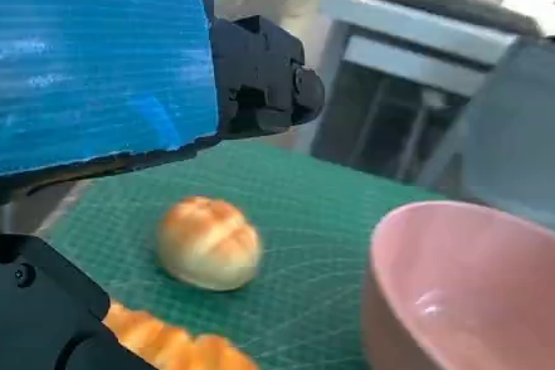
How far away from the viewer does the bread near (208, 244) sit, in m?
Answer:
Its depth is about 0.336 m.
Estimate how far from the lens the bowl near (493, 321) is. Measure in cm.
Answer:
About 36.2 cm from the camera.
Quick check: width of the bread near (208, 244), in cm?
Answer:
7.5 cm or so.
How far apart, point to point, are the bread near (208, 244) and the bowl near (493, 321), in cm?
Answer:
About 22.0 cm.
